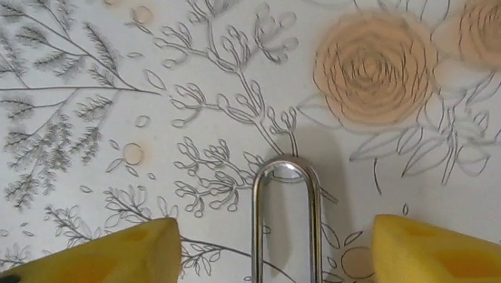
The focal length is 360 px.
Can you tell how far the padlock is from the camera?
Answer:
From the viewpoint of this photo, the padlock is 12.4 centimetres away.
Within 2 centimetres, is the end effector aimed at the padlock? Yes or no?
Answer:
yes
